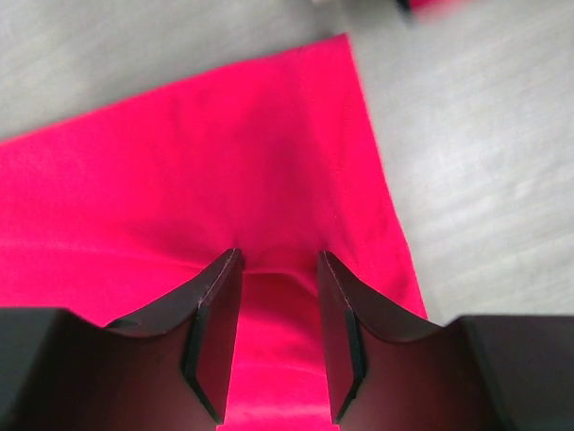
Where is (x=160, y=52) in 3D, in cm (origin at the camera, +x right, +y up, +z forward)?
(-4.7, 6.0, 13.6)

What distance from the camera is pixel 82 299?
162 mm

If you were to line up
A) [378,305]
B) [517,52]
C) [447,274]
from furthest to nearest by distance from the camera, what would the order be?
[447,274]
[517,52]
[378,305]

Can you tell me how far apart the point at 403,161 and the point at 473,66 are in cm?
4.1

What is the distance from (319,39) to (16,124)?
12.4 cm

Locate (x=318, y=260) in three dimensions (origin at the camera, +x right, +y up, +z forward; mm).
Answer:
(13, -18, 149)

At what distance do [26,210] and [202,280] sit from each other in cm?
9.3

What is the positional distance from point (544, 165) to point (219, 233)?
130mm

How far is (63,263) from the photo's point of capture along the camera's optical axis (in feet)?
0.51

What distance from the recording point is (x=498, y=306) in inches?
6.34

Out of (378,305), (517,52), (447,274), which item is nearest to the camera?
(378,305)

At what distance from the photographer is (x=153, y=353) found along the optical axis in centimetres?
5.2

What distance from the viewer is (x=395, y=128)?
0.14 metres

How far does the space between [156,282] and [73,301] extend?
41 millimetres

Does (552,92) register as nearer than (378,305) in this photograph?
No

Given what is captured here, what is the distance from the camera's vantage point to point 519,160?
0.14m

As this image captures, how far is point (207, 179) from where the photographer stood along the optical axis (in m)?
0.15

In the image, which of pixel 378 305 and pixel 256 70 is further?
pixel 256 70

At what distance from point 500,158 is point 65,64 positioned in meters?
0.17

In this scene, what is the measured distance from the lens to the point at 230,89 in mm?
136

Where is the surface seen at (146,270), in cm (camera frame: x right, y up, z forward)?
(-5.9, -2.3, 15.6)

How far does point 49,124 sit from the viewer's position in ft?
0.48

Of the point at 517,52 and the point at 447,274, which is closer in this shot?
the point at 517,52
